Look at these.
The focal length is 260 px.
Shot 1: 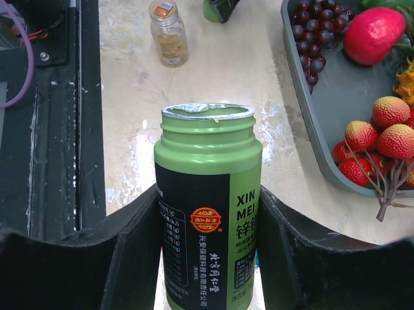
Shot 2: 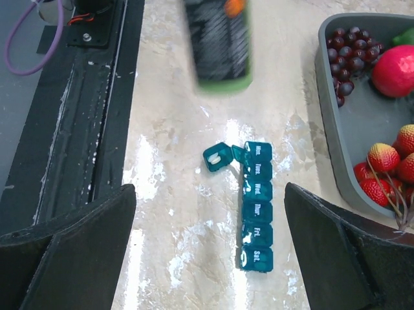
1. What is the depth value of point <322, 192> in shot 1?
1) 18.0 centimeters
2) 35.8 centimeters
2
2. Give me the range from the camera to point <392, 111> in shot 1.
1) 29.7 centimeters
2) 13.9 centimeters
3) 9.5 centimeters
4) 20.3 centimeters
1
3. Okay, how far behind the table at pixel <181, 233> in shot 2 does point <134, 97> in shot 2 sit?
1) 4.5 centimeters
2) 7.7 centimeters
2
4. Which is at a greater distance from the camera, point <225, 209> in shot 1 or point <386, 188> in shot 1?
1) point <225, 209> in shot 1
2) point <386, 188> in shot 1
2
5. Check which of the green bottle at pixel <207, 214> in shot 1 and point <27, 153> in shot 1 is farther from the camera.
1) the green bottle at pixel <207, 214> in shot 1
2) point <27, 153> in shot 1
2
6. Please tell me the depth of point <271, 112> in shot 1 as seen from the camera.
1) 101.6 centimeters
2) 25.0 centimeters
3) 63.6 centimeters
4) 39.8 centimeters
4
